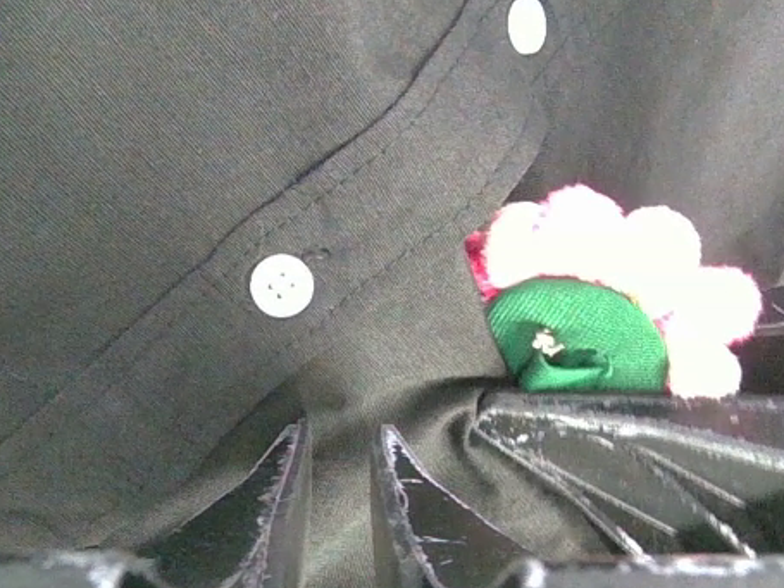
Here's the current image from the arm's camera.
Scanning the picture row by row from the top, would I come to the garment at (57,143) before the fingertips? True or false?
true

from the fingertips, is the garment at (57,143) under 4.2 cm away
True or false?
false

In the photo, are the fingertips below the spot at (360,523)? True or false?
false

